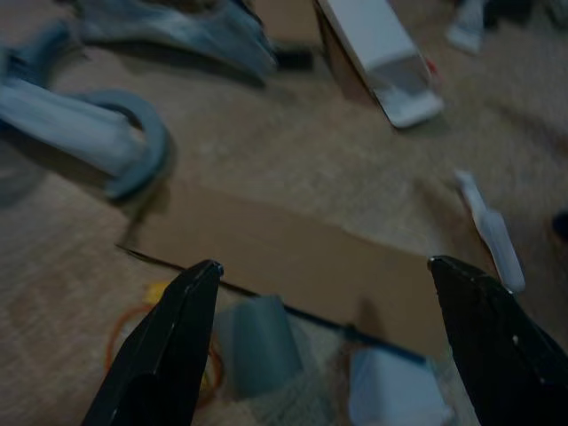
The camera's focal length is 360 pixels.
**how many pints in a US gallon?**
8 pints

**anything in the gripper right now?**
No, there's nothing held between the two black fingers.

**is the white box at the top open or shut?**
Open at the near end

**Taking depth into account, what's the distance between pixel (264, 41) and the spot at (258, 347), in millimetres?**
Roughly 154 millimetres

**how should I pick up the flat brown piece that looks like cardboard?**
Grip it gently by an edge so it doesn't bend or crease.

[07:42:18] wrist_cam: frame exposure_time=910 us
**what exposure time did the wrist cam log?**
The wrist cam logged an exposure time of 910 us.

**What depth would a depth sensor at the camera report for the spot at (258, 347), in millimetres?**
Roughly 132 millimetres

